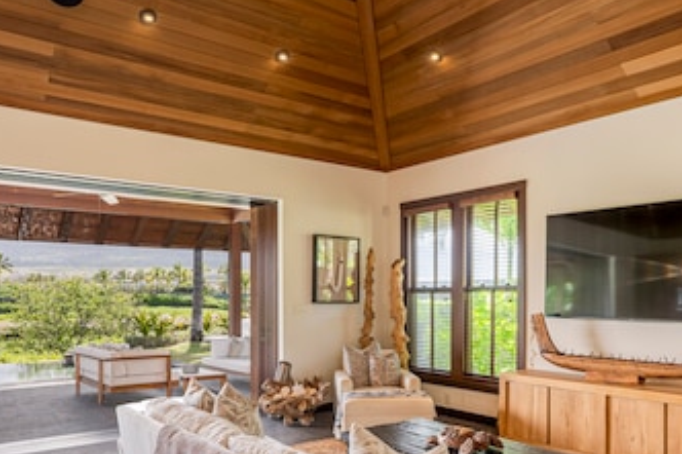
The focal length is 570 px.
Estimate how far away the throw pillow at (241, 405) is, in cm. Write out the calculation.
Edges: (214, 401), (263, 430)
True size ≈ 29.8 cm
Size in pixels = sqrt((263 - 214)^2 + (430 - 401)^2) = 57 px
Distance from the camera = focal length * true size / size in pixels = 570 * 29.8 / 57 = 298.0 cm
